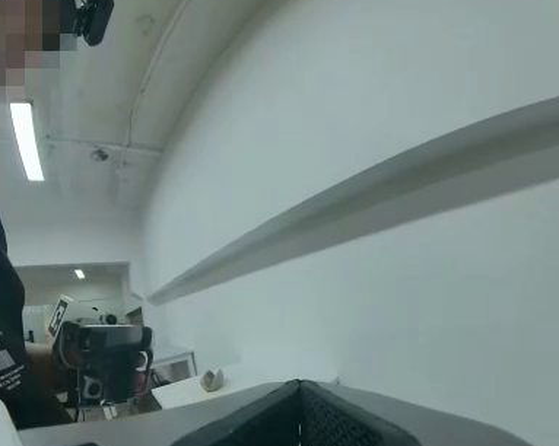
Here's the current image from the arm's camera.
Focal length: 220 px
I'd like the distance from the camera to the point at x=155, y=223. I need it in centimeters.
271.9 cm
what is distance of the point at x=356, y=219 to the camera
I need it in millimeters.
843 mm
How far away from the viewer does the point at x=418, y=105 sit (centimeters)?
56.8 cm
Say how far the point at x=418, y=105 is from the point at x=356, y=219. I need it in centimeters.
45.0 cm
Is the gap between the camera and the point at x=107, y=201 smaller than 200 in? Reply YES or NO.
YES
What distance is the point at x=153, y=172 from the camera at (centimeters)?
303.9 cm
